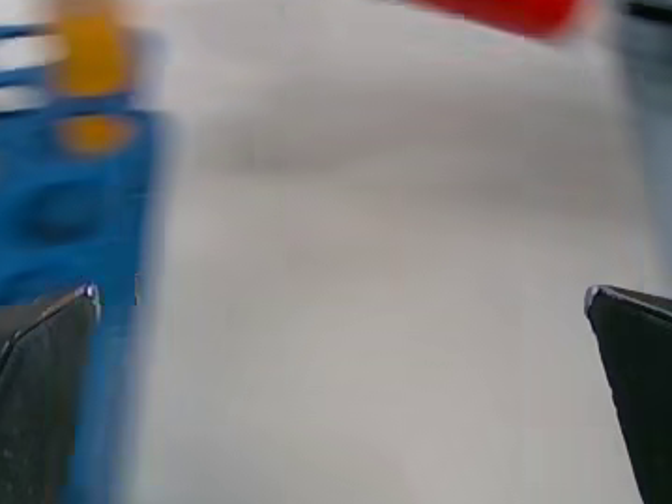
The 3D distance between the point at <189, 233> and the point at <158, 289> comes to 2.7 cm.
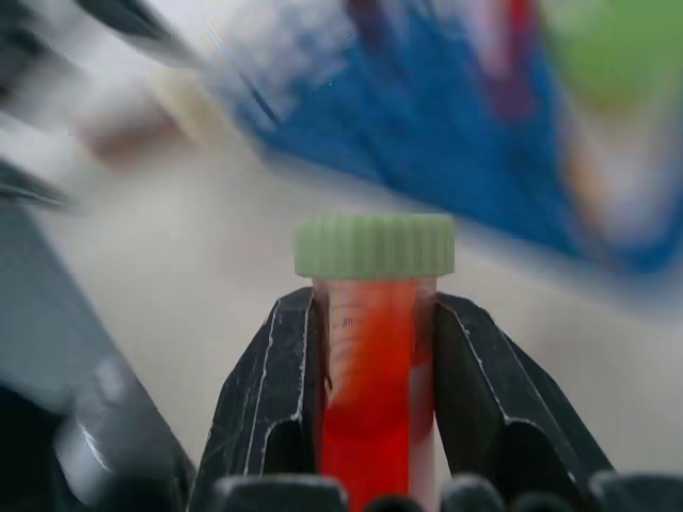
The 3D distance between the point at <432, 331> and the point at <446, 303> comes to 0.6 cm.
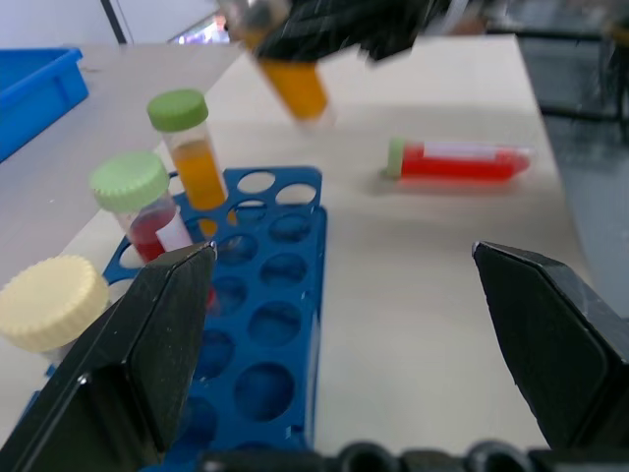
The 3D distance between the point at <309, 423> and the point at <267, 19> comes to 19.2 cm.
